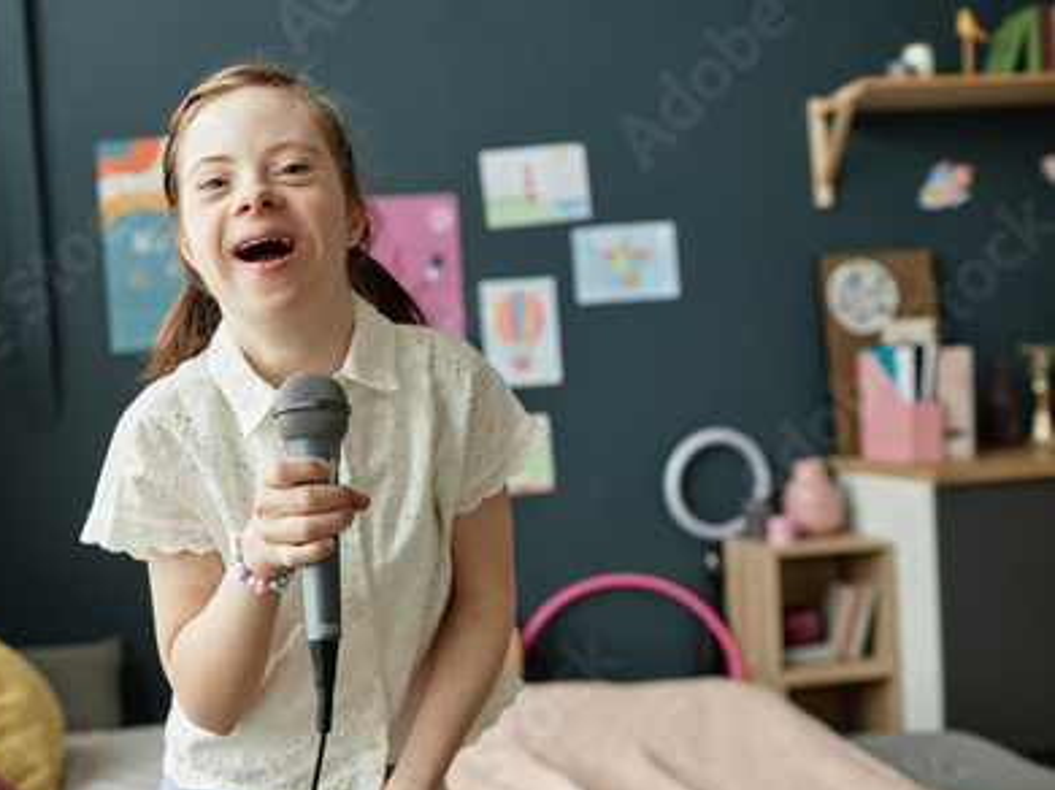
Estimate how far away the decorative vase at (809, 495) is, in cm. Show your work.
Endpoints: (813, 456), (813, 535)
Actual size ≈ 20.2 cm
Apparent size = 535 − 456 = 79 px
Focal length ≈ 1140 px
Distance from the camera = focal length × actual size ÷ apparent size = 1140 × 20.2 ÷ 79 = 291.5 cm
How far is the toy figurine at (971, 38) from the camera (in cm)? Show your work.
Endpoints: (963, 7), (974, 74)
Actual size ≈ 17.6 cm
Apparent size = √((974 − 963)² + (74 − 7)²) = 68 px
Distance from the camera = focal length × actual size ÷ apparent size = 1140 × 17.6 ÷ 68 = 295.1 cm
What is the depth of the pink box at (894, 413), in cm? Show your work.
Endpoints: (869, 352), (870, 461)
Actual size ≈ 27.5 cm
Apparent size = √((870 − 869)² + (461 − 352)²) = 109 px
Distance from the camera = focal length × actual size ÷ apparent size = 1140 × 27.5 ÷ 109 = 287.6 cm
